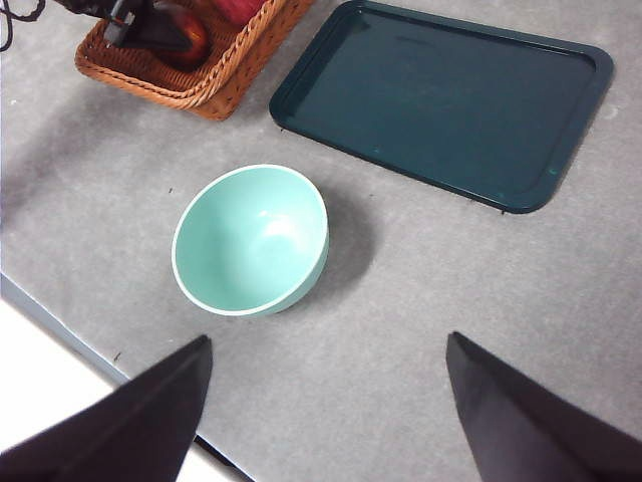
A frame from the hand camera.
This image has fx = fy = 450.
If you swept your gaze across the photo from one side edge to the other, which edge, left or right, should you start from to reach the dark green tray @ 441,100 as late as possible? left
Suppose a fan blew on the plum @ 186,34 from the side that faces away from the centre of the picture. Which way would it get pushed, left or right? right
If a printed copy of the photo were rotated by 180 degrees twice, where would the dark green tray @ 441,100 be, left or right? right
